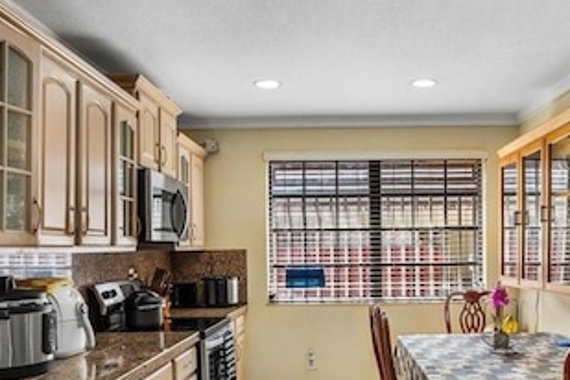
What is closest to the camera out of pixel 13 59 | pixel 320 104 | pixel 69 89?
pixel 13 59

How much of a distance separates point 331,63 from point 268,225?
1829 millimetres

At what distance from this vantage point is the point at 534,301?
407cm

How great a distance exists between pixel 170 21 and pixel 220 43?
1.14 feet

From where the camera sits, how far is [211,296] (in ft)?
14.9

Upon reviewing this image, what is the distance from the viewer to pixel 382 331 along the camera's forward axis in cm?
282

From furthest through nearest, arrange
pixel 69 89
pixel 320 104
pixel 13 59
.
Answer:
pixel 320 104, pixel 69 89, pixel 13 59

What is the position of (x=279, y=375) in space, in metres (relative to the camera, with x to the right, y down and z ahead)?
(-0.04, 1.56, 4.65)

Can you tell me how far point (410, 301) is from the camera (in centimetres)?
466

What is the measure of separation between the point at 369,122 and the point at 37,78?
9.70 ft

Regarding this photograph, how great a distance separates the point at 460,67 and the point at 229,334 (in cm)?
224

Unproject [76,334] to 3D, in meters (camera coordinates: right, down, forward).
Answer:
(-0.89, 0.64, 2.51)

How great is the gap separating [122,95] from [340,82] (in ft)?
4.56

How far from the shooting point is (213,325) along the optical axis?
11.1 feet

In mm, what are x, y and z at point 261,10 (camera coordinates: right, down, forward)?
(-94, -804, 2700)

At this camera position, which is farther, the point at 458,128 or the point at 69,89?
the point at 458,128

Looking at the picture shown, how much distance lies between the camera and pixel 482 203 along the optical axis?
472cm

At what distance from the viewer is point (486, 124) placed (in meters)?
4.69

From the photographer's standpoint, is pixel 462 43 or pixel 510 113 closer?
pixel 462 43

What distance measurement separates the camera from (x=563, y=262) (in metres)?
2.96

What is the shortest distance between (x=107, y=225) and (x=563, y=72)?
2.86 meters

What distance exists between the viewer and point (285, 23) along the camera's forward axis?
2.84 metres
